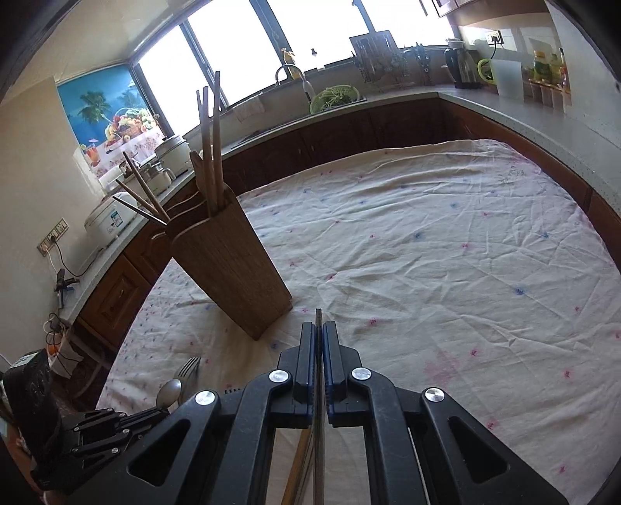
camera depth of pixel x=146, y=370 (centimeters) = 26.0
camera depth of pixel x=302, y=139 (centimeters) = 107.5
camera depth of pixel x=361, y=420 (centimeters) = 6.7
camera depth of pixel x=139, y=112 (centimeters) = 138.4
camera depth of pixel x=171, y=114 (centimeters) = 162.6
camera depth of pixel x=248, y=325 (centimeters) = 23.1
